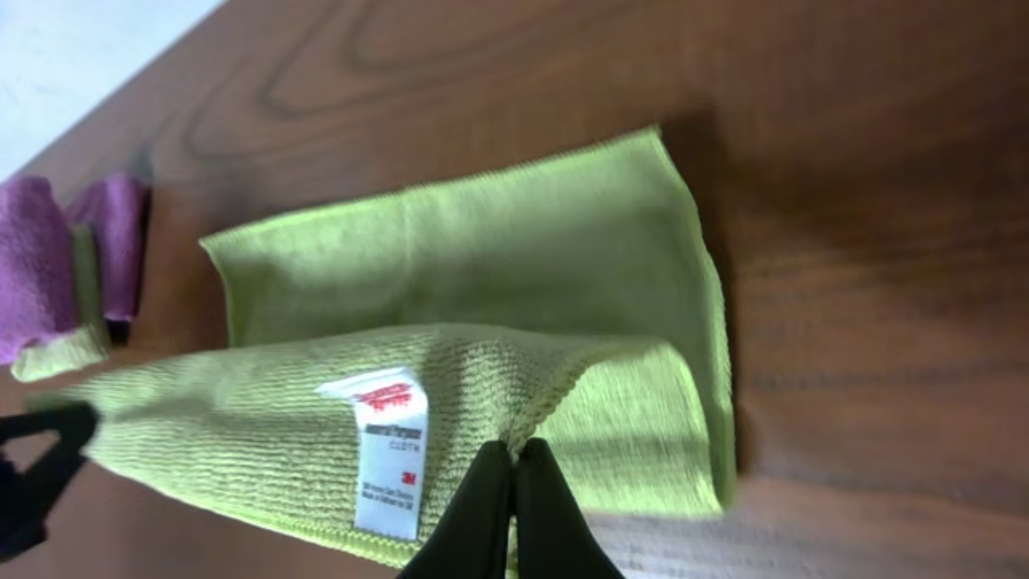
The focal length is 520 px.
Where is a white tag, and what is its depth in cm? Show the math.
Pixel: (383, 393)
Opposite edges: (366, 374), (412, 539)
Size in pixels = sqrt((412 - 366)**2 + (539 - 374)**2) = 171 px
True size ~ 4.9 cm
Distance from the camera = focal length * true size / size in pixels = 520 * 4.9 / 171 = 14.9 cm
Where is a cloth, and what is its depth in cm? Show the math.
Pixel: (37, 272)
Opposite edges: (38, 177), (38, 343)
Size in pixels = 343 - 177 = 166 px
True size ~ 12.9 cm
Distance from the camera = focal length * true size / size in pixels = 520 * 12.9 / 166 = 40.4 cm
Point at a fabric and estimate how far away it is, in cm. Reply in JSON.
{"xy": [516, 280], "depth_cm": 22.1}
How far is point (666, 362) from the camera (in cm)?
17.9
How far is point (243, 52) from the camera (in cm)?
38.0
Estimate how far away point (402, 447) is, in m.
0.145
